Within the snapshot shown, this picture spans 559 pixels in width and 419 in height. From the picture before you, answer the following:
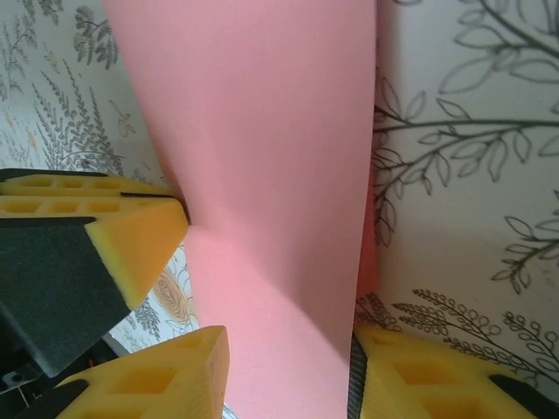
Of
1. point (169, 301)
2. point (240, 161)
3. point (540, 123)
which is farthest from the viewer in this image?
point (169, 301)

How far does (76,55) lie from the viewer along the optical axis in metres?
0.16

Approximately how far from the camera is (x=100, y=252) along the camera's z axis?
10.5 cm

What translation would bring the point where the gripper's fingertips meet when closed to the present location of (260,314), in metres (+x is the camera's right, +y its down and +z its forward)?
(-0.009, 0.003, 0.031)

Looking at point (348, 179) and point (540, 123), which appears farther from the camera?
point (348, 179)

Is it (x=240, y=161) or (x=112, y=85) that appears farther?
(x=112, y=85)

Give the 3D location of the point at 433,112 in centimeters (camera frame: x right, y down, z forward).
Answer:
(2.8, -1.8, 6.3)

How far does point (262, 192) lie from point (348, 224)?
0.03m

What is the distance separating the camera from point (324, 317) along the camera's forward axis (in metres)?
0.10

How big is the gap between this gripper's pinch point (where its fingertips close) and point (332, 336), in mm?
16

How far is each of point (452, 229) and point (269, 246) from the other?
5.4cm

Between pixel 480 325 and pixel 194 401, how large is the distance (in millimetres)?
60

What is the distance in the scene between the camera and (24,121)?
274 mm

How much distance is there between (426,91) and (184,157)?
3.43 inches

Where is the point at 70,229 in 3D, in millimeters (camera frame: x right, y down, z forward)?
(-62, 6, 99)

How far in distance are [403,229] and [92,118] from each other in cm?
16.7

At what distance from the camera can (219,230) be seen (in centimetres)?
12.3

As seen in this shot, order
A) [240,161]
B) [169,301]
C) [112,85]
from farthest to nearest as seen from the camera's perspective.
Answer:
[169,301] → [112,85] → [240,161]

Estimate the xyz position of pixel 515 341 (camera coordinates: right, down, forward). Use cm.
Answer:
(4.7, 2.7, 6.8)

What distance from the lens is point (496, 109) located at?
5.6cm

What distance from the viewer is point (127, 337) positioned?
11.64 inches

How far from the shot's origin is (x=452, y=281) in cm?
7.2

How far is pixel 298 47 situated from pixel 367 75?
0.059 ft

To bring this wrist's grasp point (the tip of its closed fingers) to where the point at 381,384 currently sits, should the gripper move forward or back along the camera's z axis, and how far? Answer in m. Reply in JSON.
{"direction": "back", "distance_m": 0.031}

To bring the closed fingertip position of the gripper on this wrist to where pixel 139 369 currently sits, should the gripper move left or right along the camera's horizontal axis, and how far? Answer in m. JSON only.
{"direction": "left", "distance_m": 0.030}

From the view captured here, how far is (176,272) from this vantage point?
0.559ft
